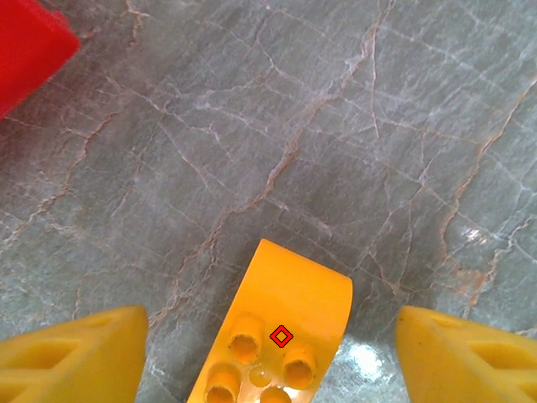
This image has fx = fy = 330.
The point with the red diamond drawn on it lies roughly 0.6 cm from the fingertips.
